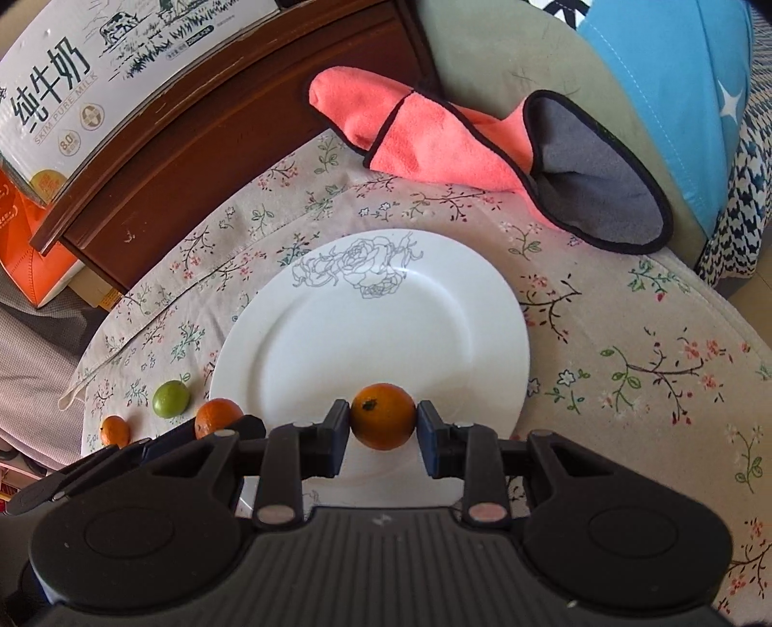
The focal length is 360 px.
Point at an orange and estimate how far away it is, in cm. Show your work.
Location: (381, 418)
Opposite edges: (383, 383), (383, 450)
Size in the image = 450 - 383 = 67 px
Actual size ~ 2.6 cm
Depth = focal length * actual size / size in the image = 360 * 2.6 / 67 = 14.0 cm
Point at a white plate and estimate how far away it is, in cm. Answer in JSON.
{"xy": [411, 310], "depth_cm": 22.9}
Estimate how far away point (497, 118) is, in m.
0.303
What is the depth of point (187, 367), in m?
0.285
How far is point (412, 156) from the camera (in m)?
0.310
